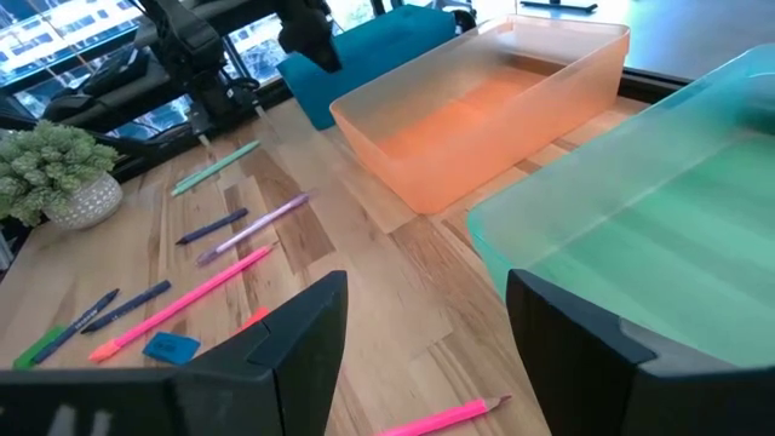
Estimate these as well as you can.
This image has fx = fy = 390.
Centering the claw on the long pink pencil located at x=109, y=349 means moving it 26.4 centimeters to the left and 17.2 centimeters down.
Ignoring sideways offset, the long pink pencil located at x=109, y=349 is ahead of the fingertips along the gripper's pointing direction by 18.4 centimeters.
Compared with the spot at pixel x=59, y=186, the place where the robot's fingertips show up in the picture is lower.
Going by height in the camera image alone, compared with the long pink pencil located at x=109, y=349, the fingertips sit higher.
